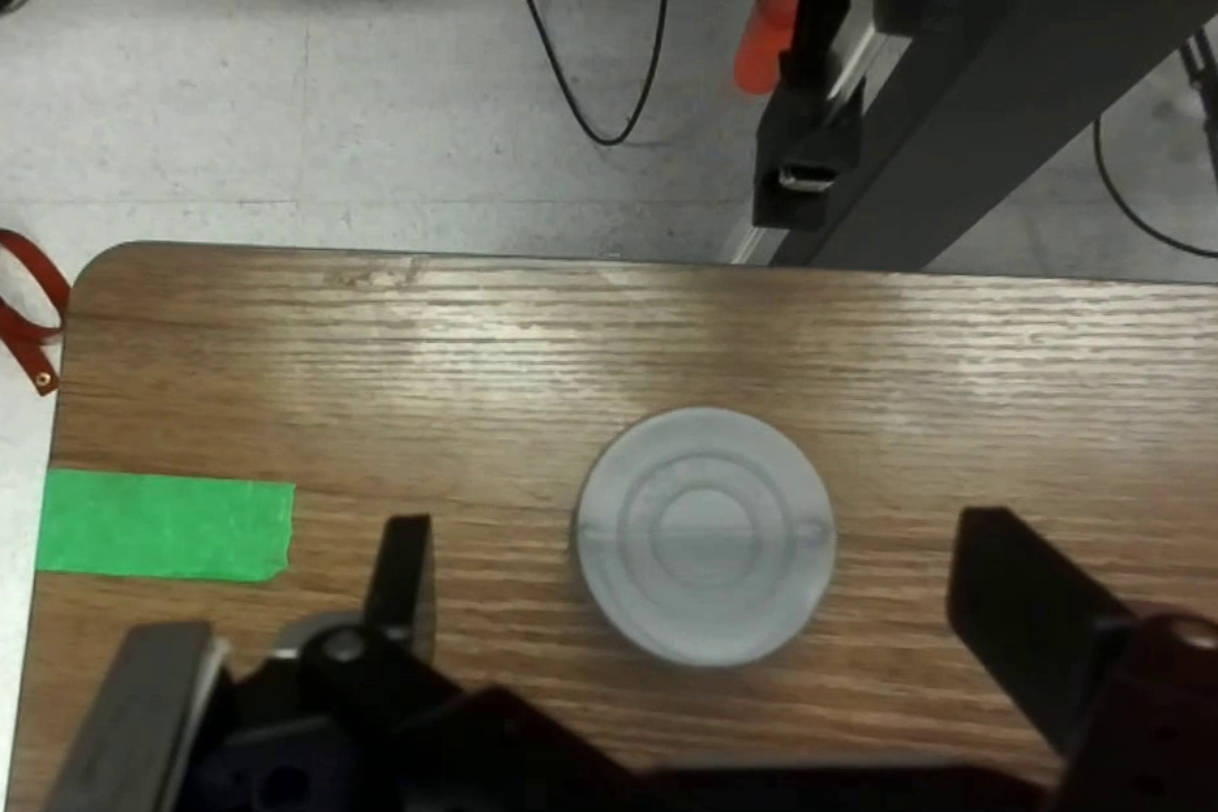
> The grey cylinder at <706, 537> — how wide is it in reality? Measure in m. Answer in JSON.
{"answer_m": 0.045}
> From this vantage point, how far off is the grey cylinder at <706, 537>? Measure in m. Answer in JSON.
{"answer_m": 0.164}
